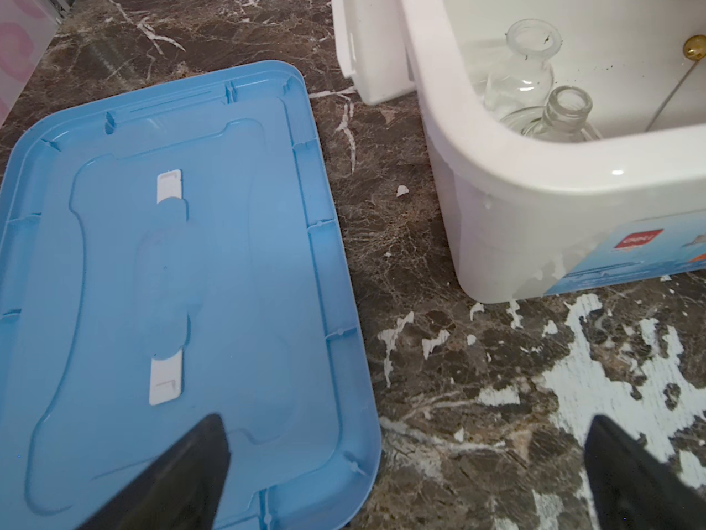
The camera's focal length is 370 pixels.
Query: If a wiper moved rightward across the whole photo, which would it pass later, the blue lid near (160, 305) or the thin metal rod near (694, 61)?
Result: the thin metal rod
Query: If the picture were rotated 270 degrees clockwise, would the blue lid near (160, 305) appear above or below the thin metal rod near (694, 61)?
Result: below
